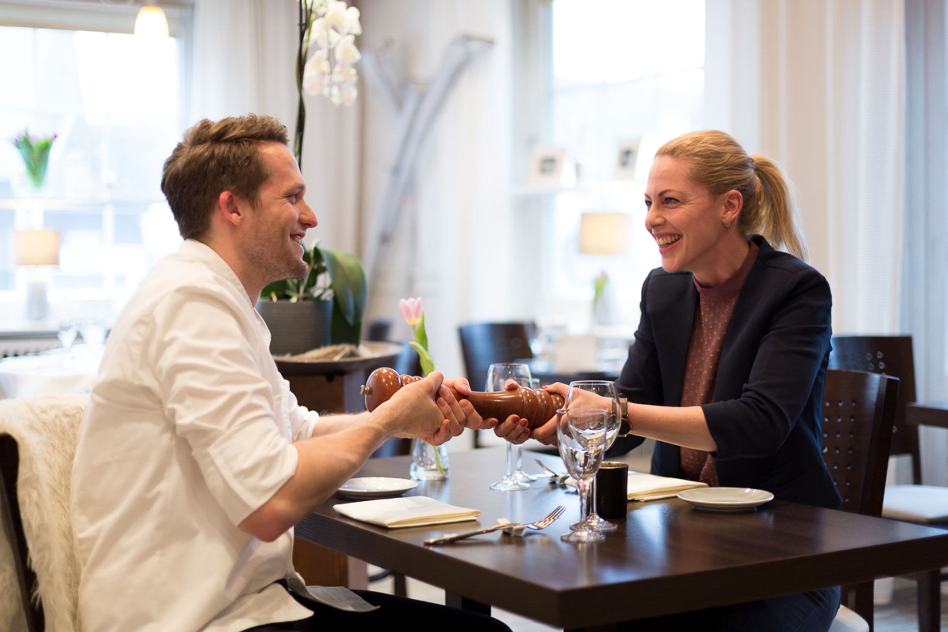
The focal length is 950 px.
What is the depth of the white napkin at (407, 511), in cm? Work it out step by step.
Edge pixels: (334, 505), (480, 514)
True span ≈ 22.0 cm
Span in pixels = √((480 - 334)² + (514 - 505)²) = 146 px
Distance = focal length × true span / span in pixels = 950 × 22.0 / 146 = 143.2 cm
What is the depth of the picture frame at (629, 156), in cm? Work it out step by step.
Edge pixels: (630, 139), (623, 179)
True span ≈ 20.3 cm
Span in pixels = √((630 - 623)² + (179 - 139)²) = 41 px
Distance = focal length × true span / span in pixels = 950 × 20.3 / 41 = 470.4 cm
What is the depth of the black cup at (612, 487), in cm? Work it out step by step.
Edge pixels: (612, 462), (611, 519)
True span ≈ 8.7 cm
Span in pixels = √((612 - 611)² + (519 - 462)²) = 57 px
Distance = focal length × true span / span in pixels = 950 × 8.7 / 57 = 145.0 cm
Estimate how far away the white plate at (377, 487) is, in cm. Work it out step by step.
Edge pixels: (339, 488), (415, 487)
True span ≈ 13.1 cm
Span in pixels = √((415 - 339)² + (488 - 487)²) = 76 px
Distance = focal length × true span / span in pixels = 950 × 13.1 / 76 = 163.8 cm
